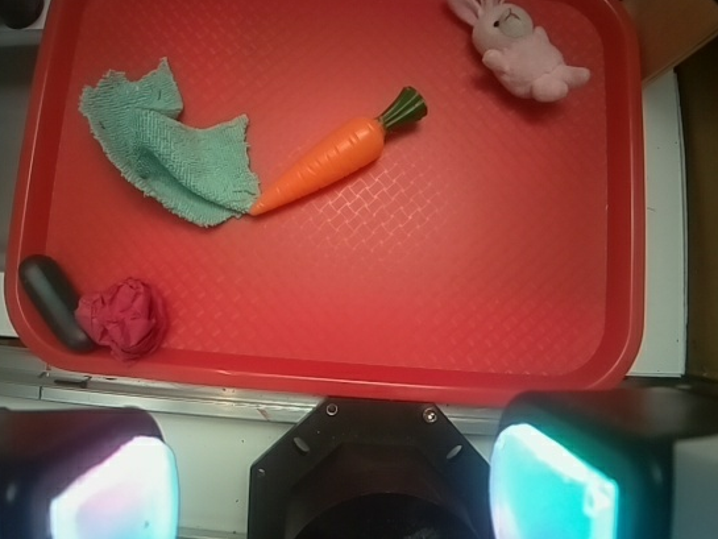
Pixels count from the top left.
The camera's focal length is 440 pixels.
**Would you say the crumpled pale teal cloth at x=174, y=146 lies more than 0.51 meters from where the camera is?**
no

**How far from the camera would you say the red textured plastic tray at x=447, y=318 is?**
about 0.292 meters

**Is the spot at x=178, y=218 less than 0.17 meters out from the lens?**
no

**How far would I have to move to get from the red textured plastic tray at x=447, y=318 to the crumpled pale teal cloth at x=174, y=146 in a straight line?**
about 0.208 meters

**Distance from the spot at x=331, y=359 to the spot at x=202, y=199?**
about 0.135 meters

